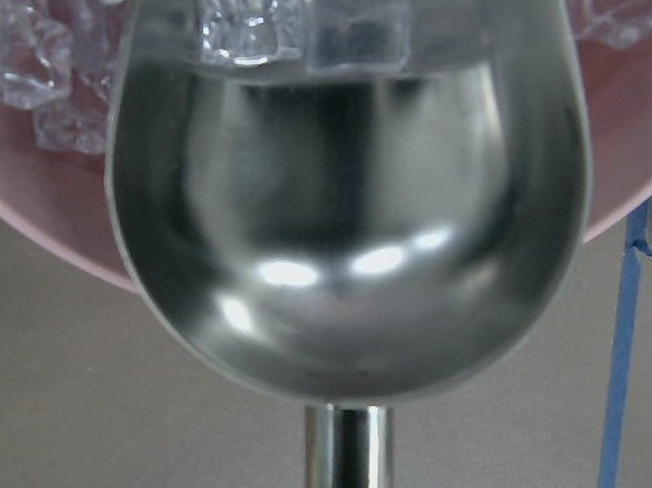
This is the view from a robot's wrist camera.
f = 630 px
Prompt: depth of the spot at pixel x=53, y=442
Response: 24.0 cm

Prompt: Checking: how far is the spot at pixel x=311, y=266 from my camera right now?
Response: 13.2 cm

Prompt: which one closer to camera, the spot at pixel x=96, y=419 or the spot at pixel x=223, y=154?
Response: The spot at pixel x=223, y=154

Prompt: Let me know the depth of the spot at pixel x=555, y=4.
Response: 13.1 cm

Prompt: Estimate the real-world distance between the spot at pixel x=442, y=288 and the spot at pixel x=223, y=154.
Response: 5.4 cm

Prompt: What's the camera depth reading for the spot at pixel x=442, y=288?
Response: 13.3 cm

